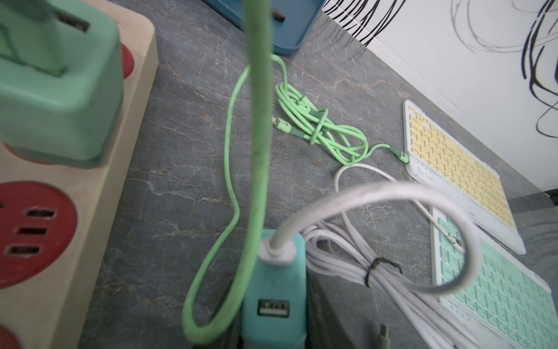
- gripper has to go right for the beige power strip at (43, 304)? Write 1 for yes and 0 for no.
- 0
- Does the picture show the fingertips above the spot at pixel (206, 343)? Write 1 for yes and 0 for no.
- 1
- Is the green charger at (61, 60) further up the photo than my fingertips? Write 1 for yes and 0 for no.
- 1
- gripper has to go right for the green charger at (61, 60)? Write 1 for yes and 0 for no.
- 0
